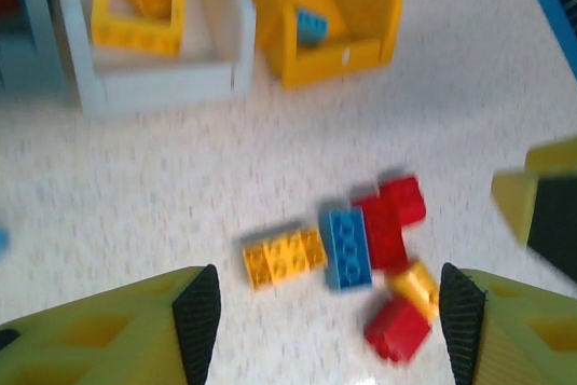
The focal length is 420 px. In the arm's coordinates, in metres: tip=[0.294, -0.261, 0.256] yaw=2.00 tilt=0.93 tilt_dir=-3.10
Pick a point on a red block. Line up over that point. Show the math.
Red block: at (397, 327)
Going straight down, the gripper lands at: (175, 292)
Offset right in the image ≈ 0.165 m
Offset up in the image ≈ -0.023 m
Image right, in the arm's axes = (cos(yaw), sin(yaw)) = (cos(2.00), sin(2.00)) = (-0.416, 0.909)
Image up, in the arm's axes = (-sin(yaw), cos(yaw)) = (-0.909, -0.416)
Move = offset right * image right + offset up * image up = 0.165 * (-0.416, 0.909) + (-0.023) * (-0.909, -0.416) = (-0.048, 0.160) m
New position = tip + move = (0.294, -0.261) + (-0.048, 0.160) = (0.246, -0.101) m
Distance to move = sqrt((-0.048)^2 + 0.160^2) = 0.167 m
Lined up before moving (within 0.02 m)? 0.167 >= 0.02, so no
